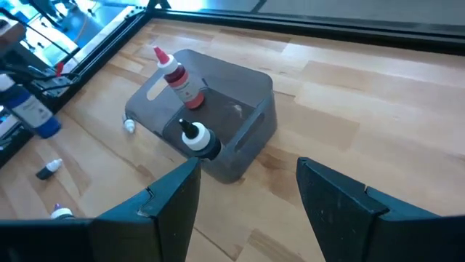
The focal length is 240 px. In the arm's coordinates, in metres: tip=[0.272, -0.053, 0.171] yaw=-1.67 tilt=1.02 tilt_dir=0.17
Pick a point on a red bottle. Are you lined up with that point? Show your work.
Red bottle: at (178, 80)
Spot straight below the gripper: (310, 239)
Offset right in the picture ≈ -0.144 m
Offset up in the picture ≈ 0.217 m
Picture right, in the arm's axes = (cos(yaw), sin(yaw)) = (cos(-1.67), sin(-1.67)) = (-0.099, -0.995)
Picture up, in the arm's axes = (-sin(yaw), cos(yaw)) = (0.995, -0.099)
Move = offset right · picture right + offset up · picture up = -0.144 · (-0.099, -0.995) + 0.217 · (0.995, -0.099) = (0.230, 0.122) m
Goal = tip + move = (0.272, -0.053) + (0.230, 0.122) = (0.502, 0.069) m
Length of the move = √(0.230² + 0.122²) = 0.260 m
Lined up (within 0.02 m)? 0.260 ≥ 0.02, so no
